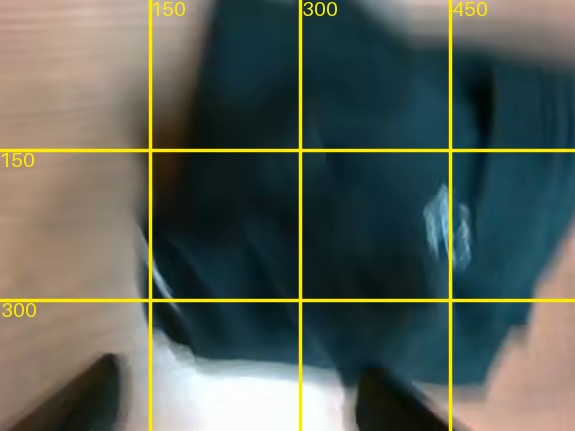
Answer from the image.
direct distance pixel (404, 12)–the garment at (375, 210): 8.2 centimetres
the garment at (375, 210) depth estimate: 18.2 centimetres
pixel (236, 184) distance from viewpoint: 18.4 centimetres
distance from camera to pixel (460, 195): 18.4 centimetres
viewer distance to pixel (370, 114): 18.0 centimetres
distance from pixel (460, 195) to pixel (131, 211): 14.5 centimetres
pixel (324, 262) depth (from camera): 18.3 centimetres
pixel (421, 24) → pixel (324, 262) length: 10.5 centimetres
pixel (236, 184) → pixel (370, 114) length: 6.1 centimetres
